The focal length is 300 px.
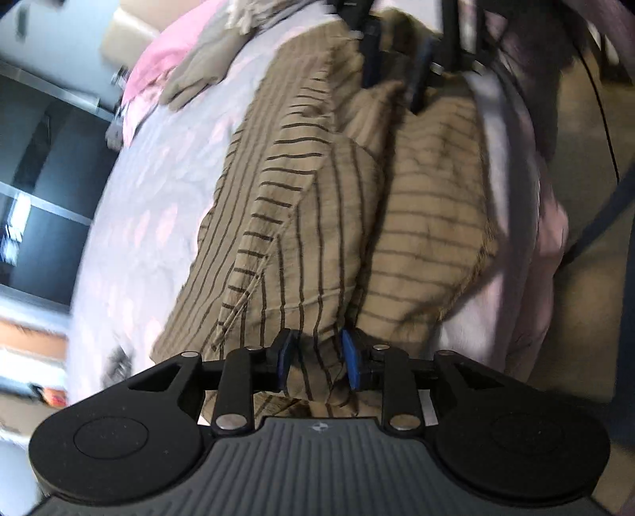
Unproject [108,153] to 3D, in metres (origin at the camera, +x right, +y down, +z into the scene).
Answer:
(-1.693, -0.905, 1.836)

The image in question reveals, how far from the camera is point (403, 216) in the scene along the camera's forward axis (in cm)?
14.7

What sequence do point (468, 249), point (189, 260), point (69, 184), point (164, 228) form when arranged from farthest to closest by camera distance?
point (69, 184) → point (164, 228) → point (189, 260) → point (468, 249)

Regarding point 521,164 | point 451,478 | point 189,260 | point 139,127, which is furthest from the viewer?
point 139,127

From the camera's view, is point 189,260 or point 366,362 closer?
point 366,362

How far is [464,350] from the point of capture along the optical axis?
13.6 centimetres

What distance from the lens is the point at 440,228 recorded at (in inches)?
5.36

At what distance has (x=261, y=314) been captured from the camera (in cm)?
14.5

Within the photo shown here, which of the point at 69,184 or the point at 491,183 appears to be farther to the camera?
the point at 69,184

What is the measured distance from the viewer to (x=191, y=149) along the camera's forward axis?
436 millimetres

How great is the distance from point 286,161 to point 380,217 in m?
0.060

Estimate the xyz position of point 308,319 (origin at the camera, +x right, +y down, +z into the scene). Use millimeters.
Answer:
(-4, 26, 140)

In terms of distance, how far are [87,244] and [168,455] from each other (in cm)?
160.5

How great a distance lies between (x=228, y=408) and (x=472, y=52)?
0.592 ft

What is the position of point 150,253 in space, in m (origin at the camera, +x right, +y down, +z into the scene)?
(-0.263, -0.019, 0.414)

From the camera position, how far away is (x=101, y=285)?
2.102 ft

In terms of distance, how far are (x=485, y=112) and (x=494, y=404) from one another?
0.186 metres

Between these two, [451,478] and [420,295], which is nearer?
[451,478]

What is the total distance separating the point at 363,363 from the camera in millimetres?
95

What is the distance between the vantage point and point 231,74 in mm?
451

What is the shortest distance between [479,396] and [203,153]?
1.436ft

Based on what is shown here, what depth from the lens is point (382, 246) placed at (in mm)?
149

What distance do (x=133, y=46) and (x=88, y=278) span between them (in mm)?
1281
